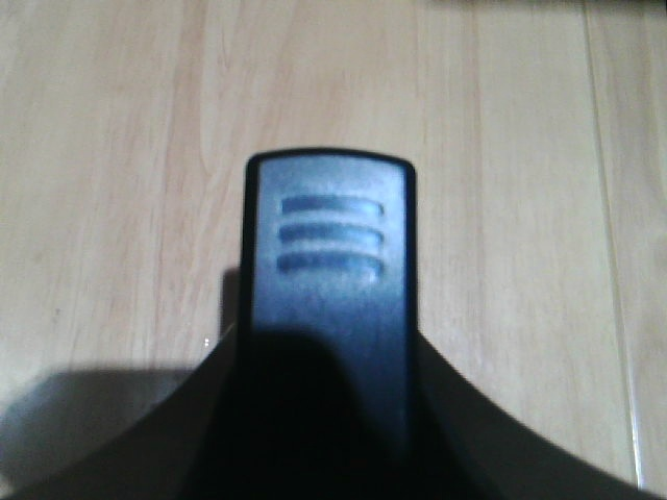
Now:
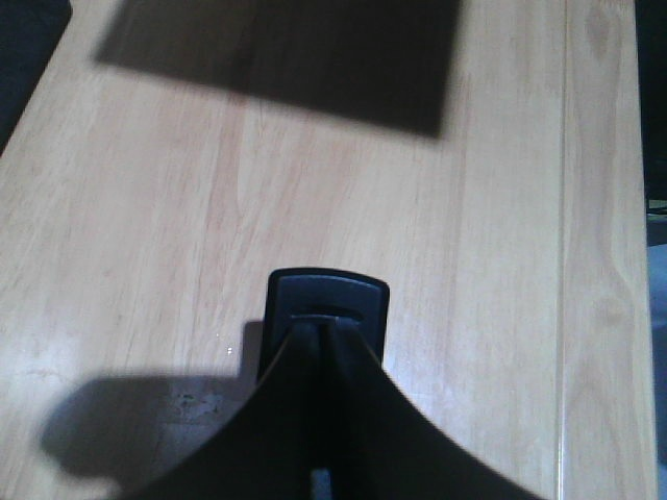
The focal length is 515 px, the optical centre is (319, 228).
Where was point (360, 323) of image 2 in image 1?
moved
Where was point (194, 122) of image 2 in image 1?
[139, 63]
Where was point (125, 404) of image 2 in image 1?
[72, 424]
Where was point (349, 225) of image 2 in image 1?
hidden
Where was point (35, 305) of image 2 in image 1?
out of view
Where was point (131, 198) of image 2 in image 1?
[65, 160]
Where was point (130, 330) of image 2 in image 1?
[73, 327]
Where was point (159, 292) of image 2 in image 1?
[109, 275]
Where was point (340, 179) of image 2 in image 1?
[328, 121]
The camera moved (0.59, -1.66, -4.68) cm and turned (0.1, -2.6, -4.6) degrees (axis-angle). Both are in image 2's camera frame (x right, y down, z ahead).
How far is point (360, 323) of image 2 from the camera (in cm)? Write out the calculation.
In image 1: it moved, so can't triangulate
Depth ≈ 12.4 cm
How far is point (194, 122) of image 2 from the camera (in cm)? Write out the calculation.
In image 1: (139, 63)
Lens distortion: small
Corrected for the turn = (139, 63) rotated by (-0.1, 2.6, 4.6) degrees = (178, 54)
Shift in y = 54 − 122 = -68 px
Pixels from centre = 54 − 228 = -174 px
Depth = (focal length × move down − pixels from centre × move ahead) / shift = (515 × (-1.66) − (-174) × (-4.68)) / (-68) = (-854.9 − 814.32) / (-68) = -1669.22 / (-68) = 24.5 cm
